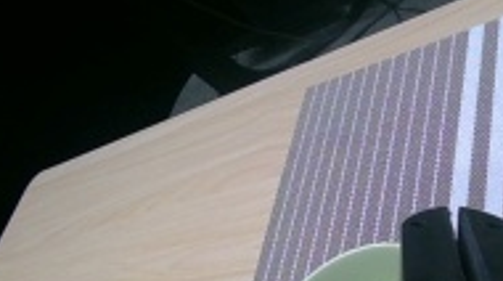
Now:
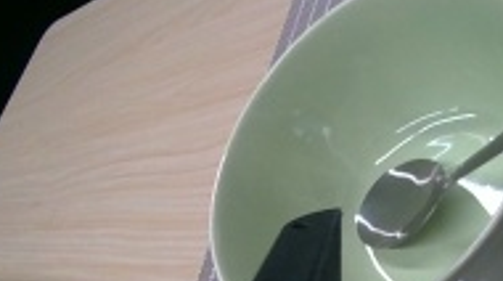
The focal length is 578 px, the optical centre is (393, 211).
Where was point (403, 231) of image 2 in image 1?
out of view
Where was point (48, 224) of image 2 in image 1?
out of view
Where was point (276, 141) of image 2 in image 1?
out of view
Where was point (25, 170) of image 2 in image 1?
out of view
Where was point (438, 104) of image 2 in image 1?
out of view
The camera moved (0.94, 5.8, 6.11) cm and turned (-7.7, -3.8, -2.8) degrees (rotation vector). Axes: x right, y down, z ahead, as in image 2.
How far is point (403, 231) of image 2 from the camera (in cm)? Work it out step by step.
In image 1: out of view, so can't triangulate
Depth by eye ≈ 21.4 cm
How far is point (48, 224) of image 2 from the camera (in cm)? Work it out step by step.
In image 1: out of view, so can't triangulate
Depth by eye ≈ 46.0 cm
